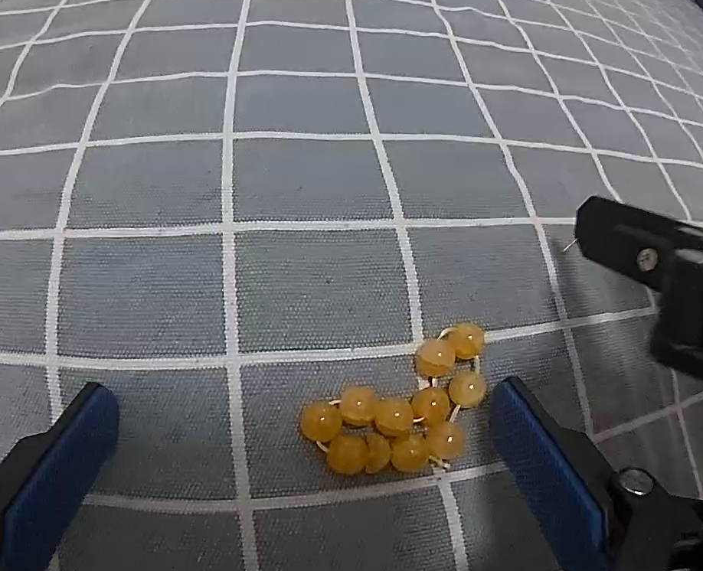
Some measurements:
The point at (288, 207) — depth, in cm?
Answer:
13.6 cm
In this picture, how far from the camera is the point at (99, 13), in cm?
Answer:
17.3 cm
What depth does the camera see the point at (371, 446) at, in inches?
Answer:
4.3 in
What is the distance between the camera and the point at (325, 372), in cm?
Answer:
11.7 cm
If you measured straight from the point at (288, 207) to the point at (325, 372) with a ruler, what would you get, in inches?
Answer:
2.0 in
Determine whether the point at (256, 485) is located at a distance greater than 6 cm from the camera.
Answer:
yes
